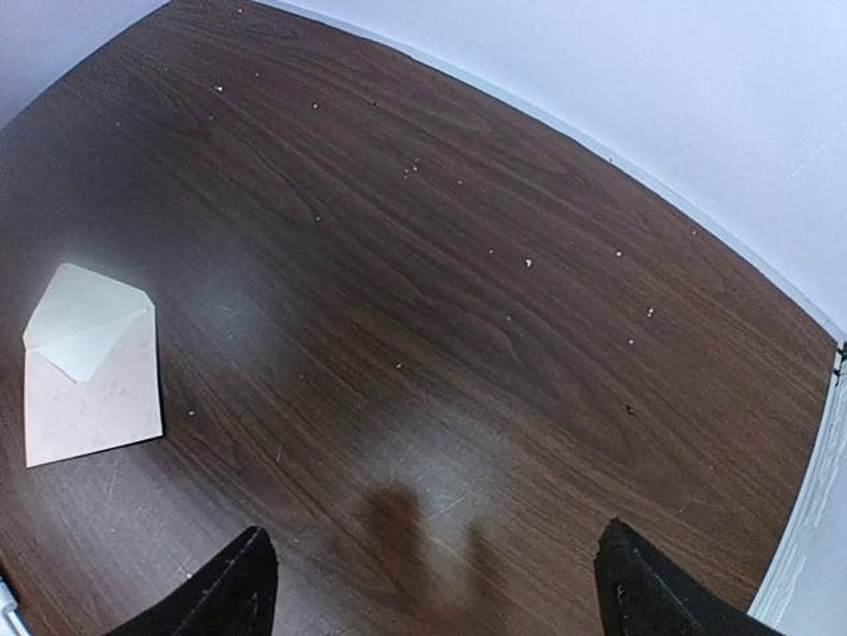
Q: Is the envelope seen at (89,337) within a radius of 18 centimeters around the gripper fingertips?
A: No
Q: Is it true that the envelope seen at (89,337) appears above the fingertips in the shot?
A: Yes
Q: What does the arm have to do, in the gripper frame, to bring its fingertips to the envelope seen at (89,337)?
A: Left by 30.4 centimeters, down by 5.8 centimeters and forward by 22.0 centimeters
